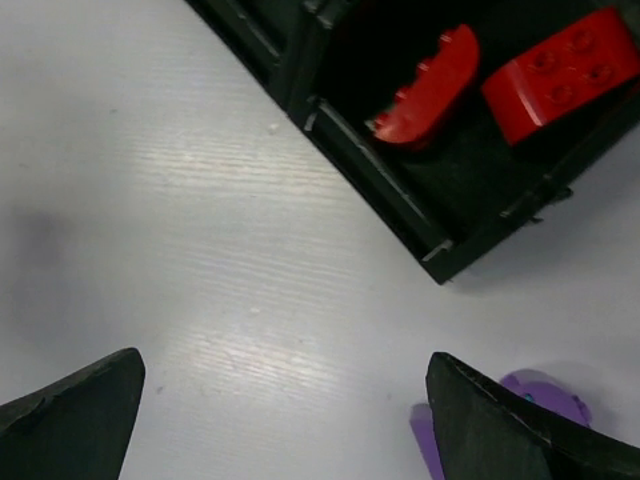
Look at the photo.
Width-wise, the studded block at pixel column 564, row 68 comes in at 3.3 centimetres.
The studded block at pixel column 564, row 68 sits 22.2 centimetres from the camera.
